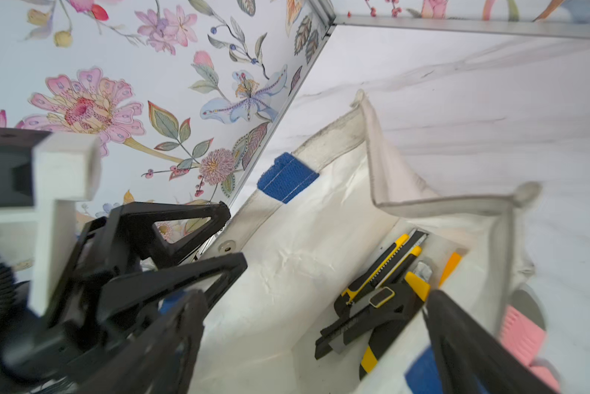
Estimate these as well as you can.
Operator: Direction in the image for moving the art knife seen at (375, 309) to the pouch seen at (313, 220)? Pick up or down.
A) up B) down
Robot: A)
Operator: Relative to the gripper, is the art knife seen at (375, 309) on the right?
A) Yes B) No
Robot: A)
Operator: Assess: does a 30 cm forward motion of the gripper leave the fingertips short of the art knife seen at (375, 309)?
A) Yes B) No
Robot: B)
